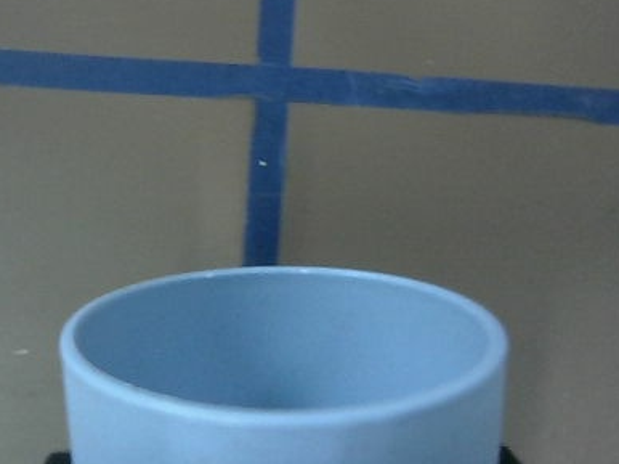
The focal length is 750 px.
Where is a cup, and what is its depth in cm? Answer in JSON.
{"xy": [286, 427], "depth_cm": 12.9}
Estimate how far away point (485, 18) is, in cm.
20.9
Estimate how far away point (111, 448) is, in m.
0.15
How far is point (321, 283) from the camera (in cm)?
22.0
